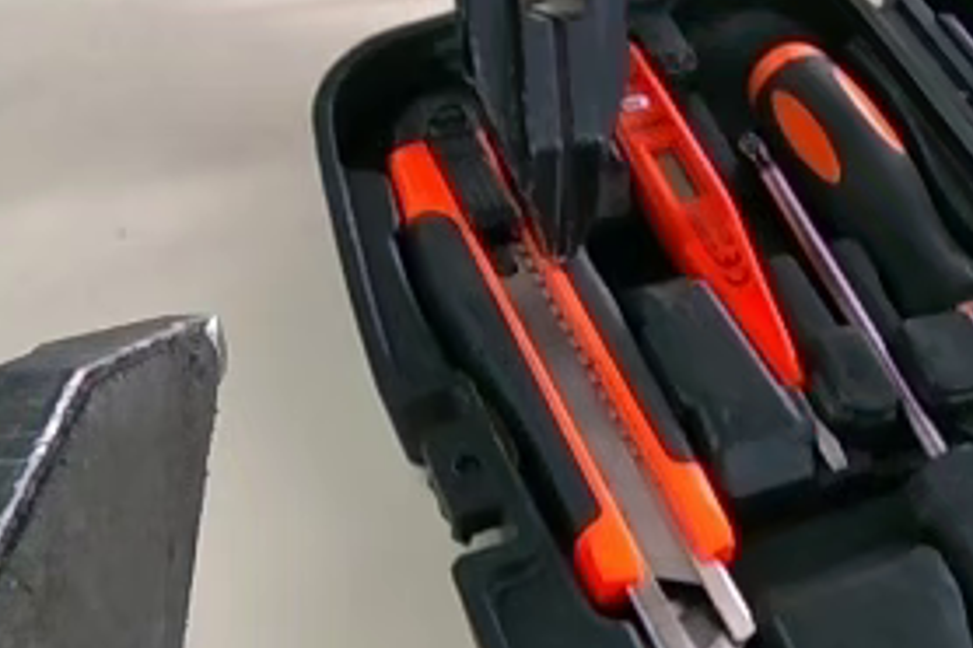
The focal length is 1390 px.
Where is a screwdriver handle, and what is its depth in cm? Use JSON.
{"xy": [841, 145], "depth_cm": 30.5}
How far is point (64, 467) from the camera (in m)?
0.070
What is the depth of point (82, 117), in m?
0.326
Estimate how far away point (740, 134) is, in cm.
31.8
